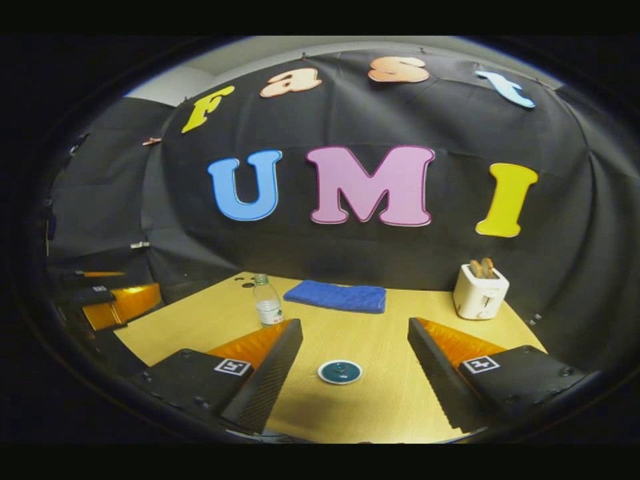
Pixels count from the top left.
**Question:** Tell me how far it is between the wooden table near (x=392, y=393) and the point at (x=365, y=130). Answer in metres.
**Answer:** 0.796

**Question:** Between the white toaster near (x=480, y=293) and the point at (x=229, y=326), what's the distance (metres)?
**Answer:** 0.773

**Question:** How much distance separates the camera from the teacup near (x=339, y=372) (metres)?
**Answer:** 0.373

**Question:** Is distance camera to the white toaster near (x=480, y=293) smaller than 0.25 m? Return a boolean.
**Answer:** False

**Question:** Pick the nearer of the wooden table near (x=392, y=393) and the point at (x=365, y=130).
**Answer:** wooden table near (x=392, y=393)

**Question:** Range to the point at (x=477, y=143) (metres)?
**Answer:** 0.467

